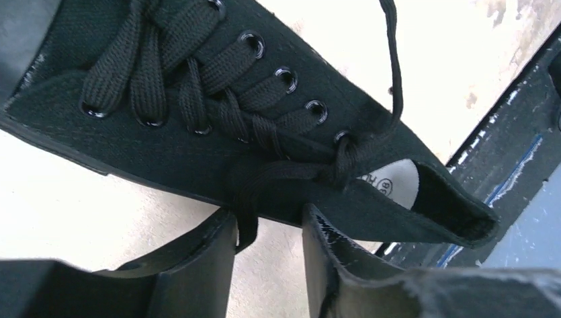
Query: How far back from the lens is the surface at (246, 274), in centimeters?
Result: The surface at (246, 274) sits about 17.5 centimeters away.
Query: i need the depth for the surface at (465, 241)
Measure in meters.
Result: Close to 0.161 meters.
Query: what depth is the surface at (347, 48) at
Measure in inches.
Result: 6.5 inches from the camera.
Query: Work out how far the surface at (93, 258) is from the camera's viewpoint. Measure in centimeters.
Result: Its depth is about 13.8 centimeters.
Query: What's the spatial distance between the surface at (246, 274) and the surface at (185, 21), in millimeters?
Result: ~141 millimeters
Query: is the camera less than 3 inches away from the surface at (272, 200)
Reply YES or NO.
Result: NO.
